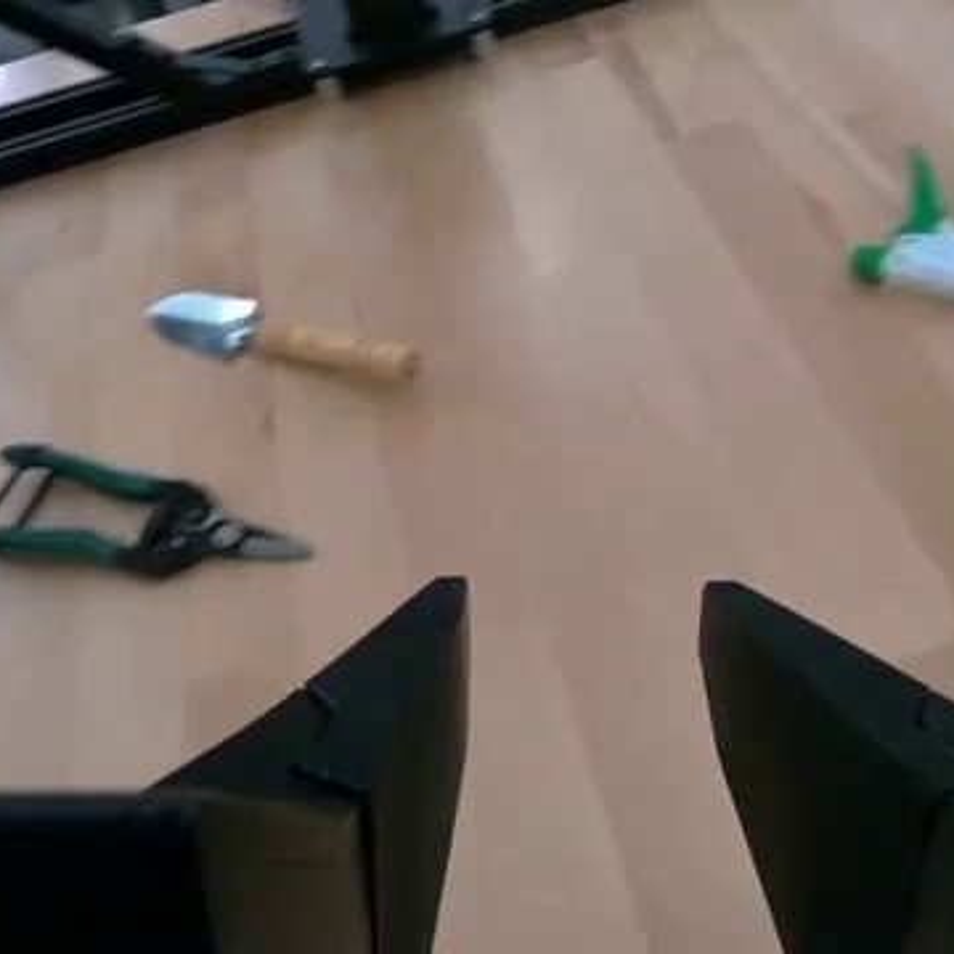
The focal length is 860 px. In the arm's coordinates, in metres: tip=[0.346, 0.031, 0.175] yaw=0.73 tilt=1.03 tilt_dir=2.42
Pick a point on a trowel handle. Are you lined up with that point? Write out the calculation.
Trowel handle: at (316, 345)
Going straight down, the gripper lands at: (671, 911)
Offset right in the image ~ -0.140 m
Offset up in the image ~ 0.241 m
Image right, in the arm's axes = (cos(yaw), sin(yaw)) = (cos(0.73), sin(0.73)) = (0.745, 0.667)
Image up, in the arm's axes = (-sin(yaw), cos(yaw)) = (-0.667, 0.745)
Move = offset right * image right + offset up * image up = -0.140 * (0.745, 0.667) + 0.241 * (-0.667, 0.745) = (-0.265, 0.086) m
New position = tip + move = (0.346, 0.031) + (-0.265, 0.086) = (0.081, 0.117) m
Distance to move = sqrt((-0.265)**2 + 0.086**2) = 0.279 m
Lined up (within 0.02 m)? 0.279 >= 0.02, so no
